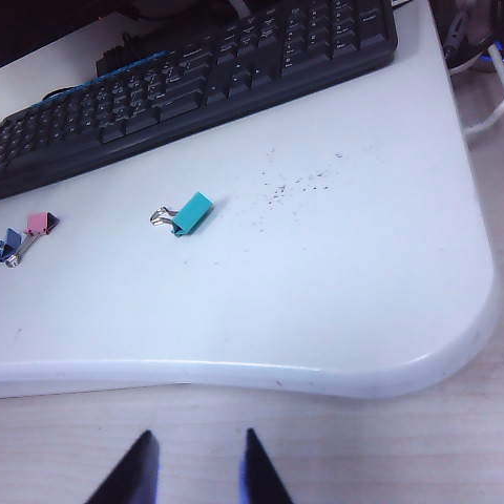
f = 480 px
After a horizontal flip of the picture, which one should I tell a viewer is the rightmost, the blue clip at <6, 247> or the teal clip at <184, 221>? Answer in JSON. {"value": "the blue clip"}
From the camera's view, to catch the blue clip at <6, 247> before it topples sideways into the teal clip at <184, 221>, put the support on its right or left side? Answer in JSON. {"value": "right"}
